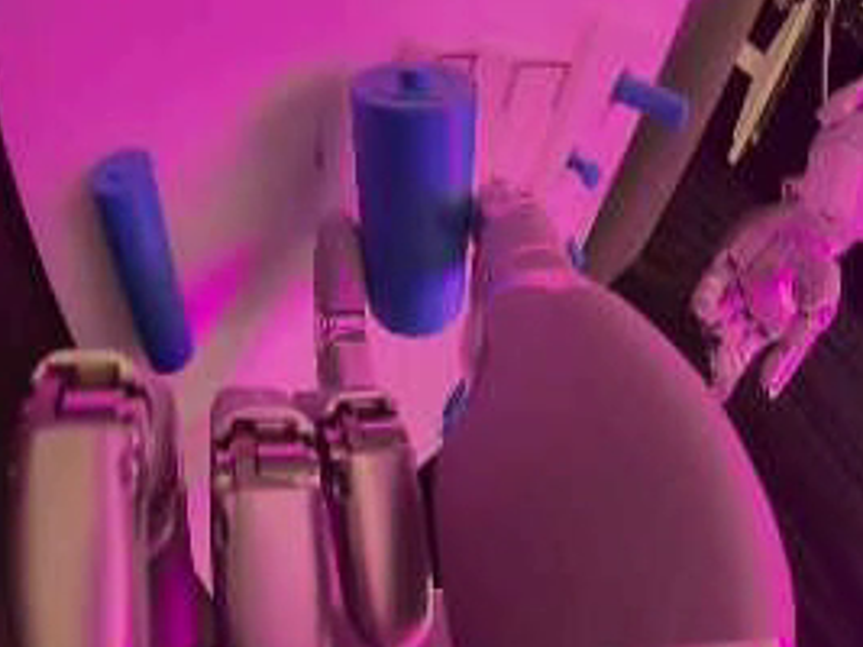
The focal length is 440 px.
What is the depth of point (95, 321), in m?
0.096
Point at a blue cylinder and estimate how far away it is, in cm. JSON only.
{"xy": [127, 198], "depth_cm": 7.5}
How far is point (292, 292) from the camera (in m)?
0.151
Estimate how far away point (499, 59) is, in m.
0.137
